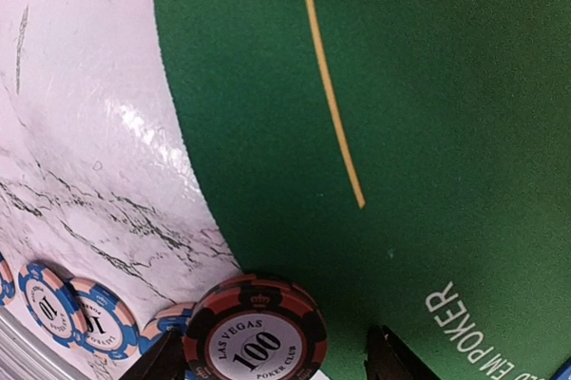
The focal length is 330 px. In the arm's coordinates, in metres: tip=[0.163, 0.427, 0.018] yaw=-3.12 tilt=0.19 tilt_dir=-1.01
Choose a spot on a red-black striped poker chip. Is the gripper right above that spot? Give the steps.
Red-black striped poker chip: pixel (256, 336)
Going straight down, the gripper lands at: (277, 347)
Offset right in the image ~ -0.005 m
Offset up in the image ~ 0.014 m
Image right, in the arm's axes = (cos(yaw), sin(yaw)) = (cos(-3.12), sin(-3.12)) = (-1.000, -0.022)
Image up, in the arm's axes = (-sin(yaw), cos(yaw)) = (0.022, -1.000)
Move = offset right * image right + offset up * image up = -0.005 * (-1.000, -0.022) + 0.014 * (0.022, -1.000) = (0.005, -0.014) m
New position = tip + move = (0.163, 0.427) + (0.005, -0.014) = (0.168, 0.413) m
Length of the move = sqrt(0.005**2 + (-0.014)**2) = 0.015 m
Lined up (within 0.02 m)? 0.015 < 0.02, so yes
